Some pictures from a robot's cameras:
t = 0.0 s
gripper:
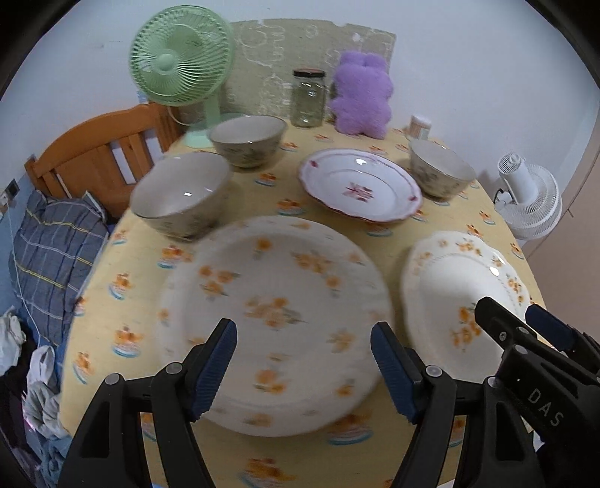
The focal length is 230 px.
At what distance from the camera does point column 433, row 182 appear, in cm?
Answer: 29.5cm
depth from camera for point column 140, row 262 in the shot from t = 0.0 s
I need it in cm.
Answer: 24.0cm
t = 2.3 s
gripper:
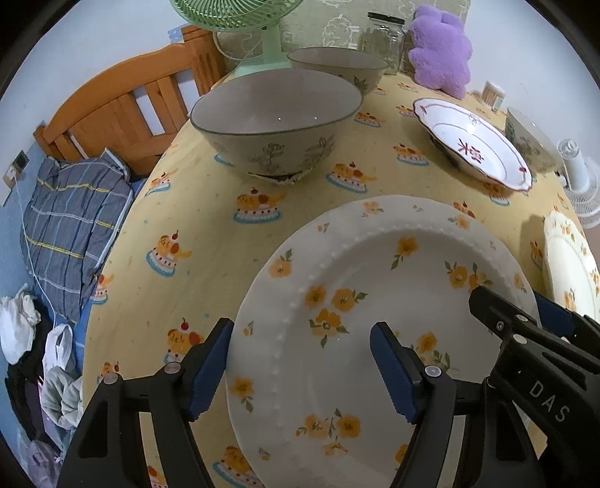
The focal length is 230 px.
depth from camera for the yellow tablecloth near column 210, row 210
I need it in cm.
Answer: 17.5cm
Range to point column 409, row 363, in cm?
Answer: 7.8cm
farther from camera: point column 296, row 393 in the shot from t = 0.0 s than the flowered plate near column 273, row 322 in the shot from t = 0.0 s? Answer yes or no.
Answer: No
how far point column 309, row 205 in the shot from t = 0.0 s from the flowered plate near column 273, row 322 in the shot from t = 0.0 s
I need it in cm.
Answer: 17.0cm
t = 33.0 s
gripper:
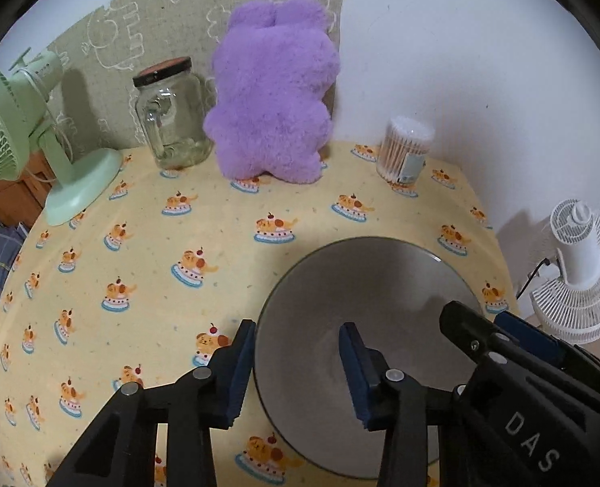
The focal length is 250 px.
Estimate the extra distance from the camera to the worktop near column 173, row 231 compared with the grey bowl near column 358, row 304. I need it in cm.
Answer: 9.6cm
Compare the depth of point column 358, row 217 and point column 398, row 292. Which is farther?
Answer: Point column 358, row 217
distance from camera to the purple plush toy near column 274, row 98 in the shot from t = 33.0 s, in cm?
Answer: 19.8cm
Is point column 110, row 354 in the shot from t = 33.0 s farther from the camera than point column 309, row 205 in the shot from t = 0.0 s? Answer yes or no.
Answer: No
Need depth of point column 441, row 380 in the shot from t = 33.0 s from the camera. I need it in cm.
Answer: 10.5cm
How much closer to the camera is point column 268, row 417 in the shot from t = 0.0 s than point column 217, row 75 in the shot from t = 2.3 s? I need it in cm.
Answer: 25.0cm
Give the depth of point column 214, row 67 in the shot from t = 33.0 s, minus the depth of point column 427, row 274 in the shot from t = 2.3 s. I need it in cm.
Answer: 7.2cm
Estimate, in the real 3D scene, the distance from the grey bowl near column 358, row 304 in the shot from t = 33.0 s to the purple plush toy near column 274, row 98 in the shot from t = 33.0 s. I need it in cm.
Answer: 18.8cm
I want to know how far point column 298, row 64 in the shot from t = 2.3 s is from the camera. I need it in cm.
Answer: 18.5cm
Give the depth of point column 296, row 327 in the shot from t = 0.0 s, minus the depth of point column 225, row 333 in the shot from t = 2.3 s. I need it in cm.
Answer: 10.2cm
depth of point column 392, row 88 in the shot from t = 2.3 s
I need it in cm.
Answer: 28.8cm
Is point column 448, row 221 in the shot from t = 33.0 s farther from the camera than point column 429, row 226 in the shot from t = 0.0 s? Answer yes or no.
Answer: No
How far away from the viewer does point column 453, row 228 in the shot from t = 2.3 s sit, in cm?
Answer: 12.6cm
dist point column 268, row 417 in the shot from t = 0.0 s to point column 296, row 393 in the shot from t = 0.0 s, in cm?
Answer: 2.9cm
